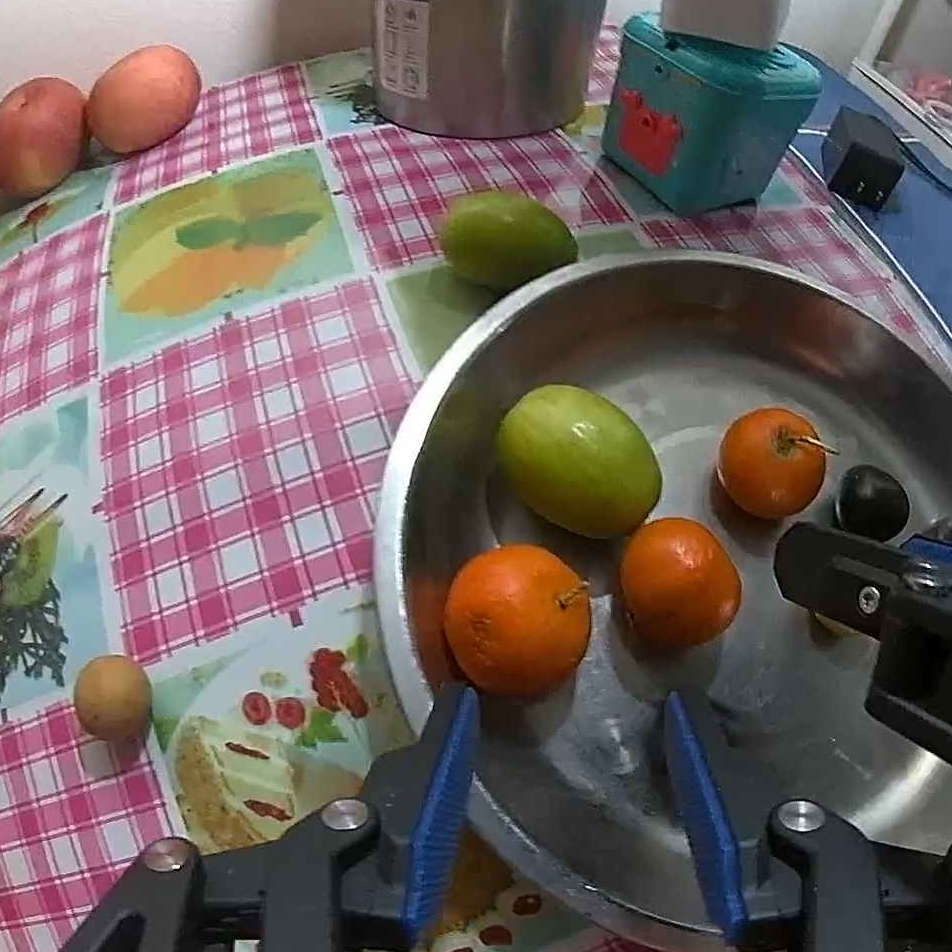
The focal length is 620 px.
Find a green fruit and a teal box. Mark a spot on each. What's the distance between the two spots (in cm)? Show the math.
Green fruit: pixel (574, 458), depth ≈ 16.8 cm
Teal box: pixel (702, 119), depth ≈ 21.5 cm
Gap in the image plane ≈ 16.8 cm
Depth gap = 21.5 − 16.8 = 4.7 cm
Straight-line distance = √(gap in the image plane² + depth gap²) = √(16.8² + 4.7²) = 17.4 cm
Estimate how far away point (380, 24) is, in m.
0.22
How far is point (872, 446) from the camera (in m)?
0.23
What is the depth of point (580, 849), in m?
0.14
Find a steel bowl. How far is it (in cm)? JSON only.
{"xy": [691, 340], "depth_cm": 22.6}
